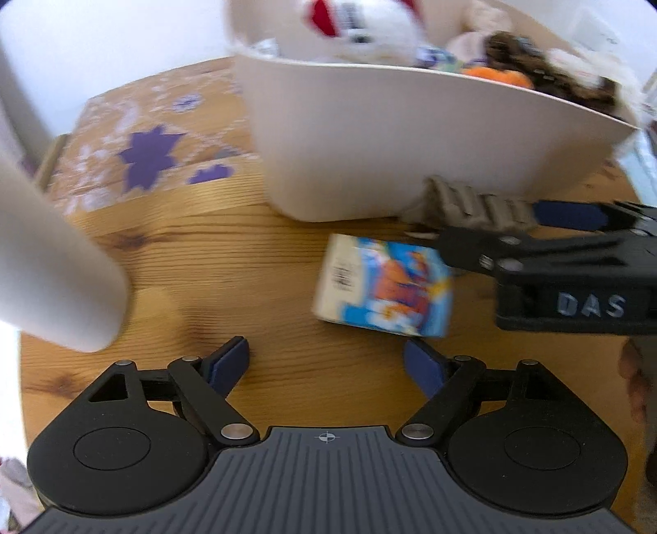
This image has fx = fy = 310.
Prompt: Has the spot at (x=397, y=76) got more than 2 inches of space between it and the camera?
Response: Yes

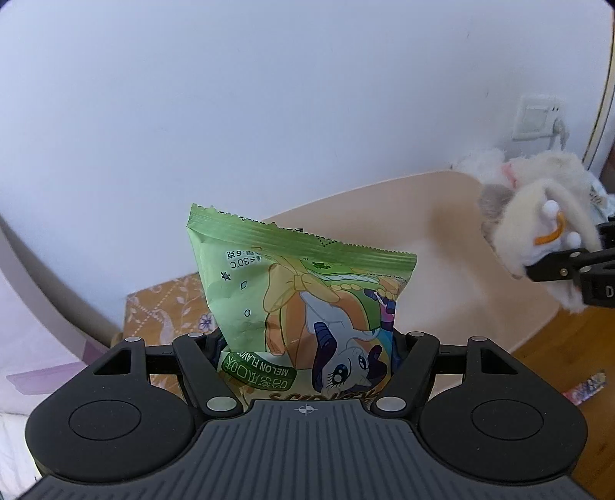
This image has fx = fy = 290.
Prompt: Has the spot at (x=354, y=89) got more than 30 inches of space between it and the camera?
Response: No

